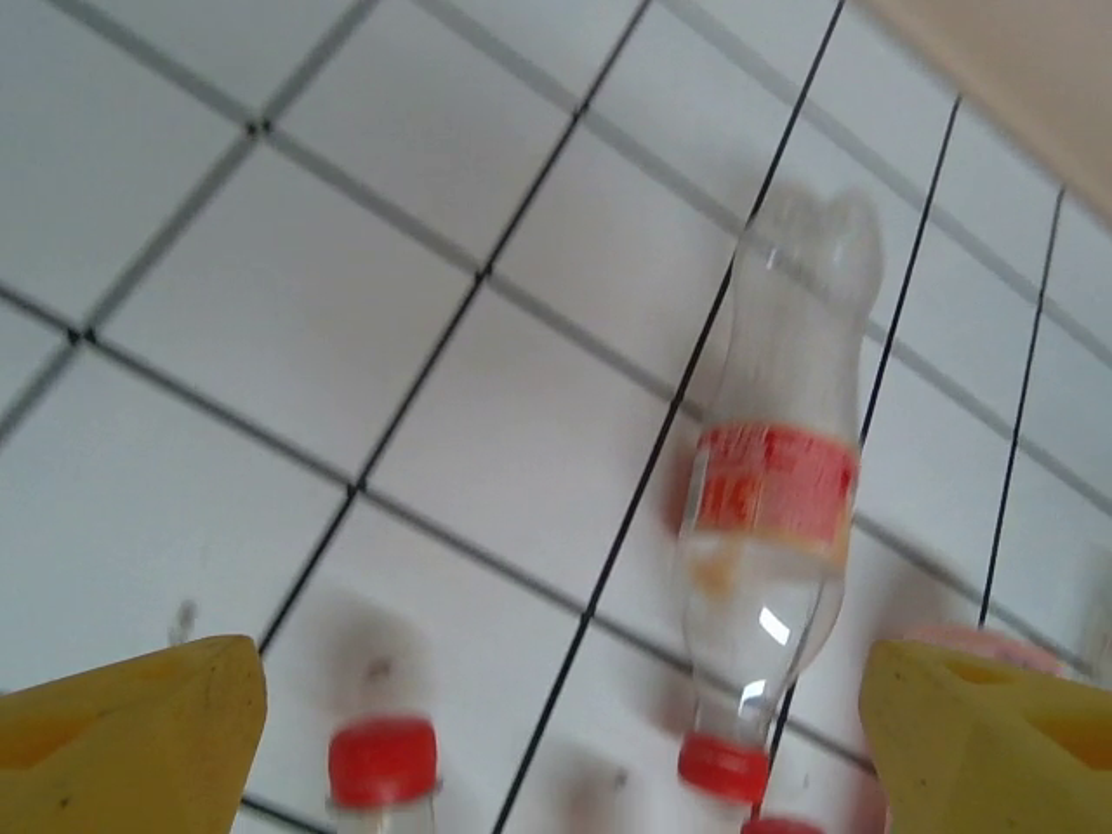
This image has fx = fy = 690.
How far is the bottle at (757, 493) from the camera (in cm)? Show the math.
True span ~ 5.7 cm
Endpoints: (689, 485), (850, 505)
Span in the image = sqrt((850 - 689)**2 + (505 - 485)**2) = 162 px
Depth = focal length * true span / span in the image = 690 * 5.7 / 162 = 24.3 cm
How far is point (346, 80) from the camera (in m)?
0.275
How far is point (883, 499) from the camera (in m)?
0.336
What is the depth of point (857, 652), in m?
0.310
